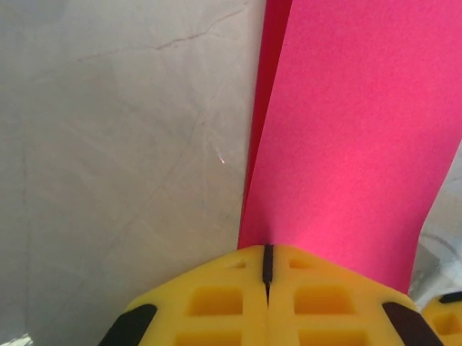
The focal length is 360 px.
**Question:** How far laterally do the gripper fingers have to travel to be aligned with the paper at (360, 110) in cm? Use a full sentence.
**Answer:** The lateral shift required before the jaws line up with the paper at (360, 110) is 2.4 cm right.

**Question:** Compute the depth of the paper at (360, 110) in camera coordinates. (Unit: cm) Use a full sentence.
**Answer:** The photo places the paper at (360, 110) at a depth of 9.0 cm.

